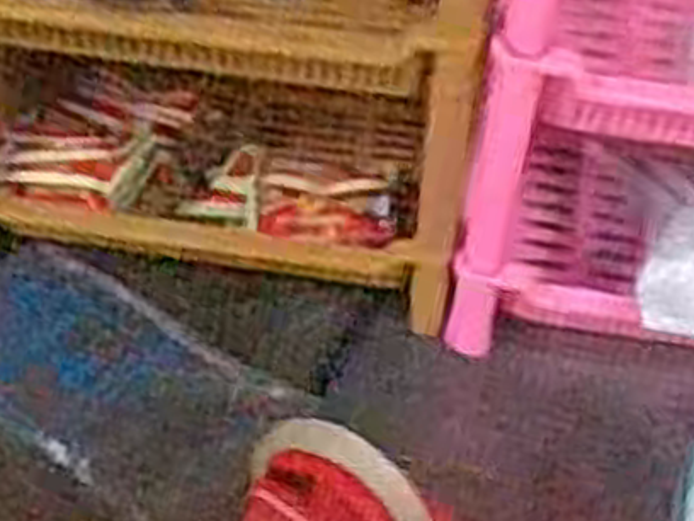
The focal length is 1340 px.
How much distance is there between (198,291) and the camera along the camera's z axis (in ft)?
2.545

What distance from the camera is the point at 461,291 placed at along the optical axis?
730mm

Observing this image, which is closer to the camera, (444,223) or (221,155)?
(444,223)

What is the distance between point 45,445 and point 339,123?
27.3 centimetres

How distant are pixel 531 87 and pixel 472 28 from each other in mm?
41

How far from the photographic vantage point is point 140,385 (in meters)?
0.727

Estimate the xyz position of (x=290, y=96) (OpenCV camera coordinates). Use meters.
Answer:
(-0.035, -0.098, 0.814)

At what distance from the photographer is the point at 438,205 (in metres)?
0.697

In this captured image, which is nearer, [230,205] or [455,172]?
[455,172]

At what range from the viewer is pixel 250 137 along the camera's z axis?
0.807 meters

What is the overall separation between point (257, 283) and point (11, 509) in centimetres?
19.9

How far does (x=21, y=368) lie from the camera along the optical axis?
730 mm

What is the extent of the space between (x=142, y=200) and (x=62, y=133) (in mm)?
58

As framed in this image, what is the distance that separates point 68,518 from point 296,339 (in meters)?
0.168

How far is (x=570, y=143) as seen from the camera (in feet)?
2.710

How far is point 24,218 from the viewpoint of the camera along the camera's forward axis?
30.22 inches

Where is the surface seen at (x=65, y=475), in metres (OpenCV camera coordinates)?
(-0.145, 0.111, 0.680)

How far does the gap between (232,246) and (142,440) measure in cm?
12.6

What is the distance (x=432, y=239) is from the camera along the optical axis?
28.06 inches

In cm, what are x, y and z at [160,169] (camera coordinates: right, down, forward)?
(-10.8, -5.2, 77.7)

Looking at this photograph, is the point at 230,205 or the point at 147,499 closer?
the point at 147,499
